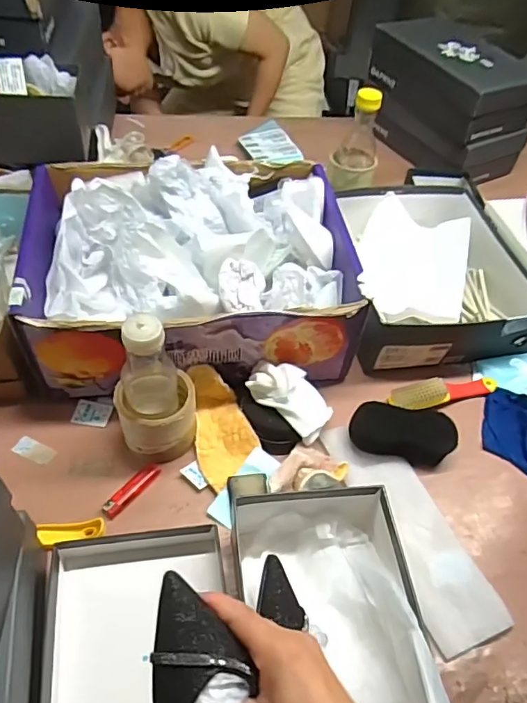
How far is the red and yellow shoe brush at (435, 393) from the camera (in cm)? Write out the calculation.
Opposite edges: (389, 404), (491, 378)
True size parallel to the image plane ~ 14.4 cm
Size in the image = sqrt((491 - 389)**2 + (404 - 378)**2) = 105 px
Focal length ~ 530 px
Distance = focal length * true size / size in the image = 530 * 14.4 / 105 = 72.7 cm
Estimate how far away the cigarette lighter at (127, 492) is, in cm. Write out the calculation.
Opposite edges: (104, 515), (157, 465)
True size parallel to the image plane ~ 8.4 cm
Size in the image = sqrt((157 - 104)**2 + (515 - 465)**2) = 73 px
Distance = focal length * true size / size in the image = 530 * 8.4 / 73 = 61.0 cm
